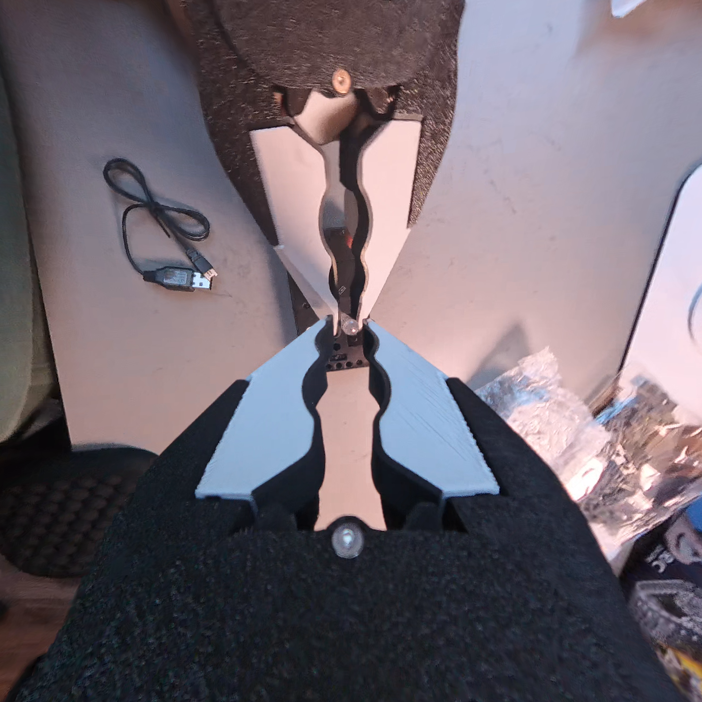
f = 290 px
nearer the camera? point (13, 637) or point (133, 264) Point (133, 264).
I need to know if point (437, 275) is closer than 17 cm to the camera. Nope.
Could you estimate how far point (53, 170) is from the camera? 20.4 cm.
please estimate depth for point (581, 132) 21.6 cm.
